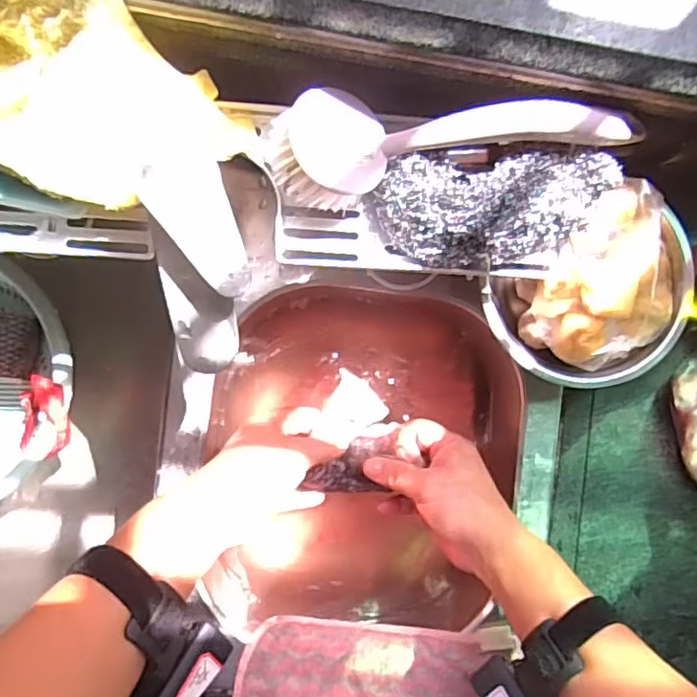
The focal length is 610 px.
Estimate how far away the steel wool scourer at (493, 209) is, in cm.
40.7
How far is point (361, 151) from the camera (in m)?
0.364
